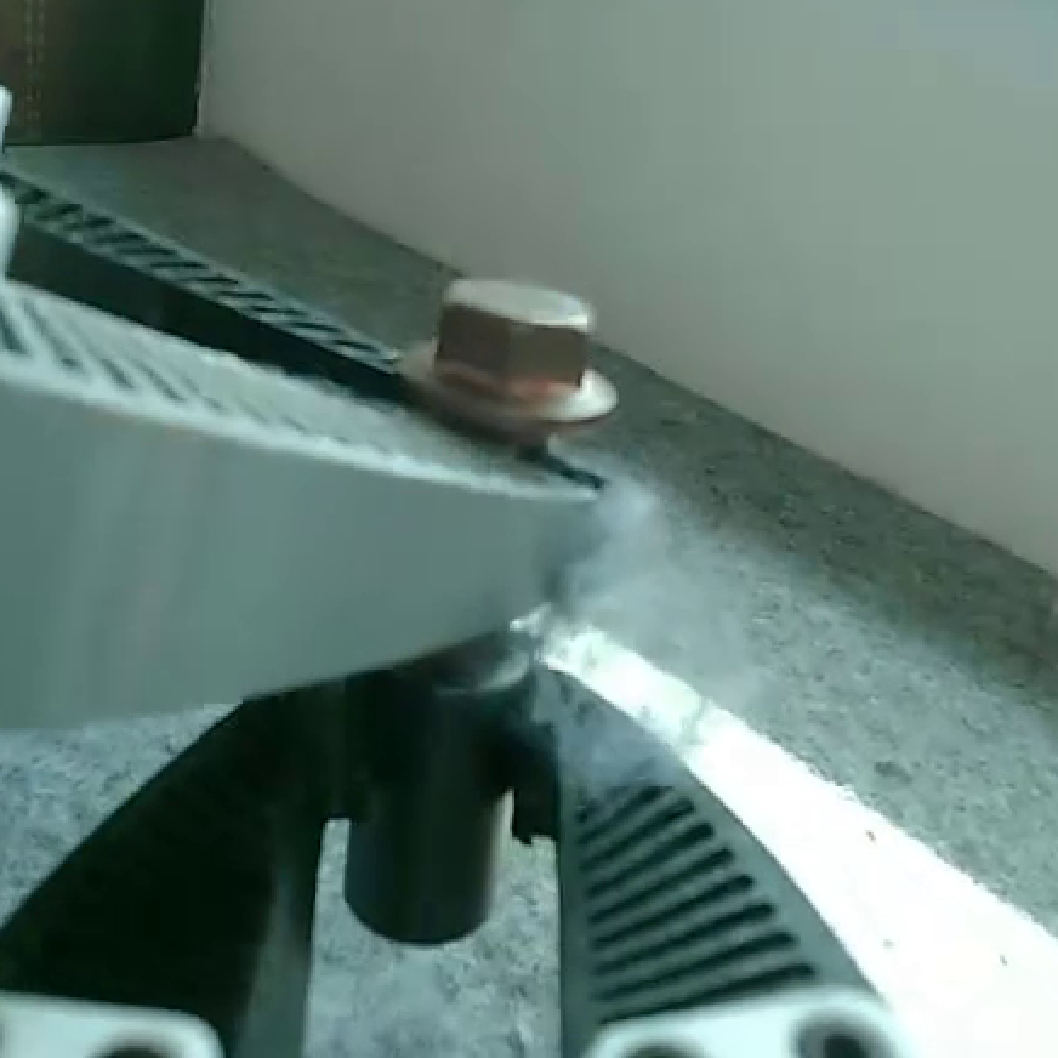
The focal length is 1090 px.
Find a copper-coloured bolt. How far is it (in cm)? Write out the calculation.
Location: (505, 365)
Opposite edges: (489, 431), (542, 290)
Size in pixels = √((542 - 489)² + (431 - 290)²) = 151 px
Actual size ≈ 1.4 cm
Depth = focal length × actual size / size in pixels = 1090 × 1.4 / 151 = 10.1 cm
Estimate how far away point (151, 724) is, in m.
0.288
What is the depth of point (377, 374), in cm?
11.6
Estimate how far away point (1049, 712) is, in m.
0.372
